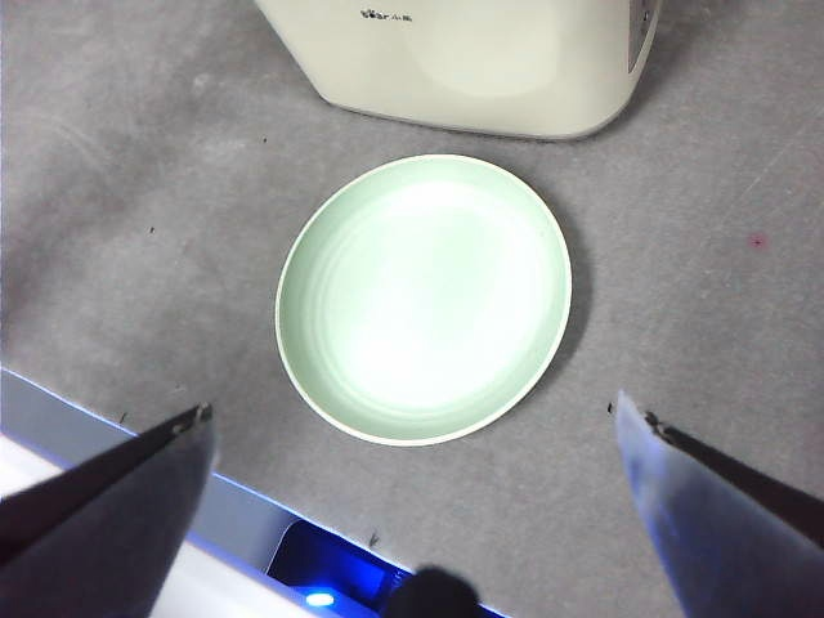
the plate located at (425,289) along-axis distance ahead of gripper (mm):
258
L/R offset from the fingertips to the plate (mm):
right 3
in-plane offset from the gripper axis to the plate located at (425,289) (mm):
right 3; down 59
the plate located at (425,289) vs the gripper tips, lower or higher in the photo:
higher
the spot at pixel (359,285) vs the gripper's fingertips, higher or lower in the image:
higher
